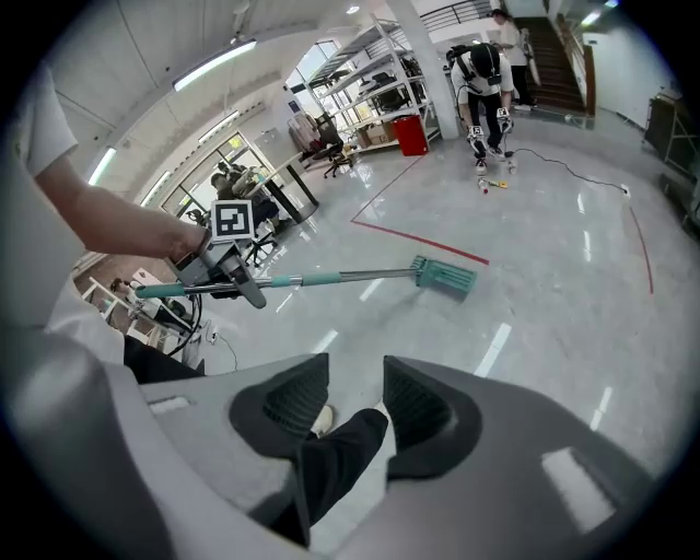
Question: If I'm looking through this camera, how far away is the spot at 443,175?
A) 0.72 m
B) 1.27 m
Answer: B

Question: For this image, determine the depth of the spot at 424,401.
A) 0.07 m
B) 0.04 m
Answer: A

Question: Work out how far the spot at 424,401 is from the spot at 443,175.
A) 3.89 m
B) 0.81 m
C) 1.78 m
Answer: C

